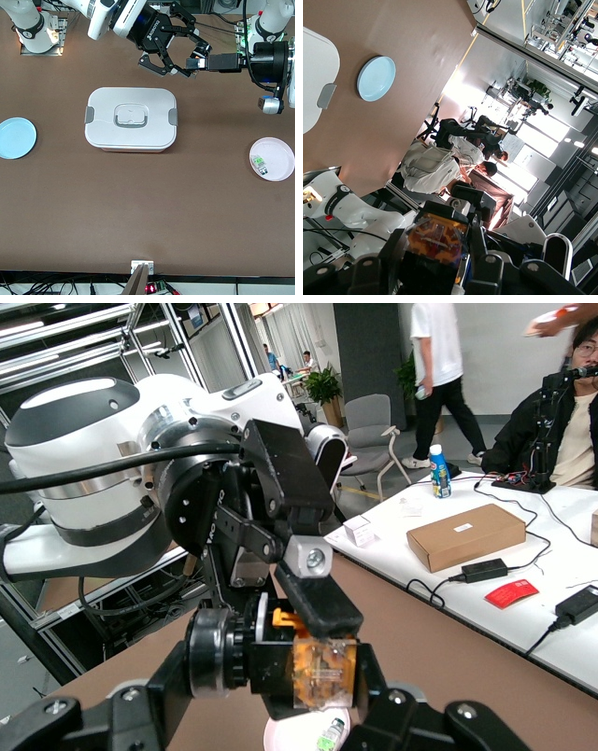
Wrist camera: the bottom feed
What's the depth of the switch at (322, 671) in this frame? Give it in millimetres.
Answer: About 135 millimetres.
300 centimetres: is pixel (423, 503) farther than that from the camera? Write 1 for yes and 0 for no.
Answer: 0
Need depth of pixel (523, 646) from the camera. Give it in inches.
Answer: About 29.8 inches.
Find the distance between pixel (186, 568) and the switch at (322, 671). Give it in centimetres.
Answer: About 19.1 centimetres.
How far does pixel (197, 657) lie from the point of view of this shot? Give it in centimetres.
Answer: About 13.2 centimetres.
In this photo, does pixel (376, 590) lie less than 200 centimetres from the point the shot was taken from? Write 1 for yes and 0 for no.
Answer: 1
